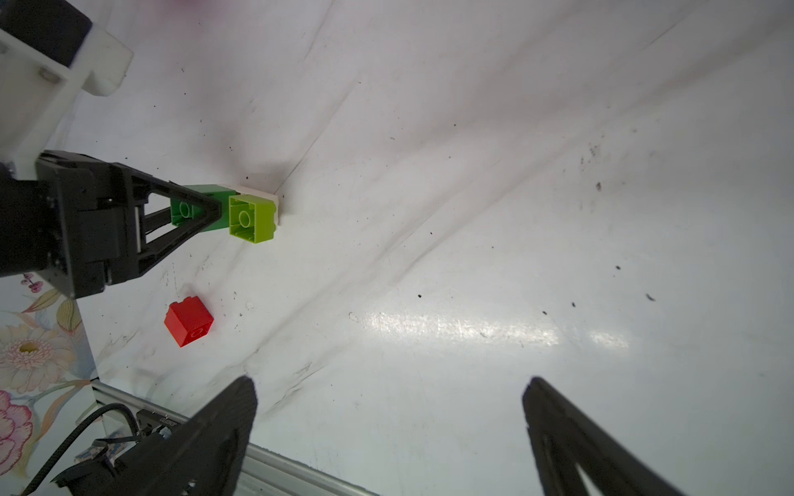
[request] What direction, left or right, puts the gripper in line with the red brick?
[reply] Left for the red brick.
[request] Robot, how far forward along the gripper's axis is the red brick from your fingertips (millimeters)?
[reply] Estimated 189 mm.
